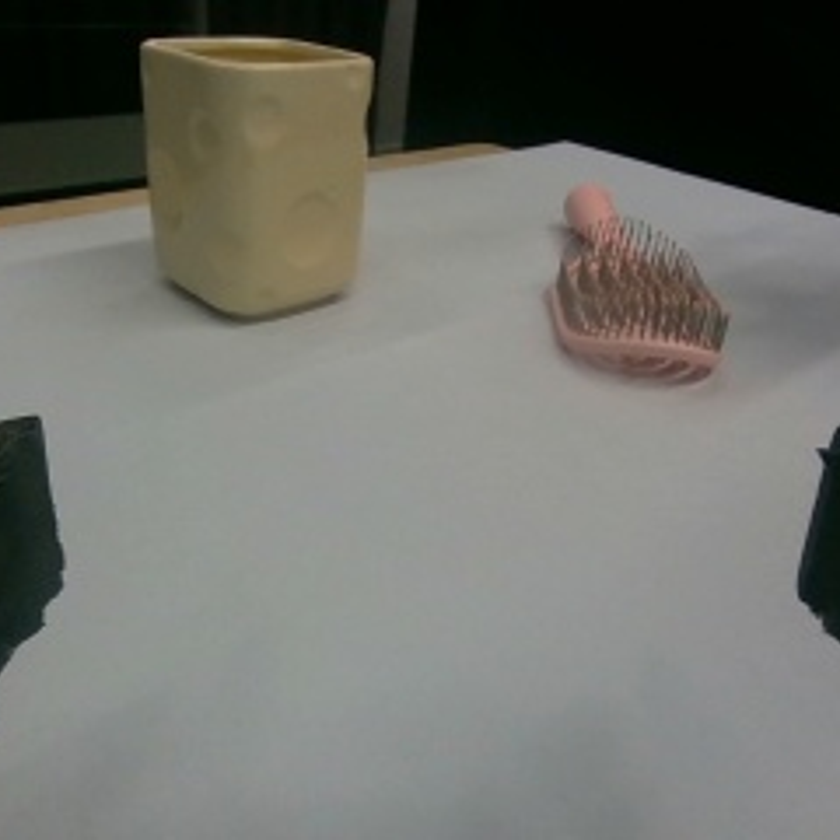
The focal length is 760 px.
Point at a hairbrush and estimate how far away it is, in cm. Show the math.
Position in the image: (638, 309)
Opposite edges: (563, 270), (714, 300)
Size in the image = sqrt((714 - 563)**2 + (300 - 270)**2) = 154 px
Physical size ~ 7.3 cm
Depth = focal length * physical size / size in the image = 760 * 7.3 / 154 = 36.0 cm
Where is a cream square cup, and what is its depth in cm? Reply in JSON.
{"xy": [257, 99], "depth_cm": 29.6}
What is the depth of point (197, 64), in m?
0.296
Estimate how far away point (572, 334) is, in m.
0.346
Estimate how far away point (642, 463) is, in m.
0.276
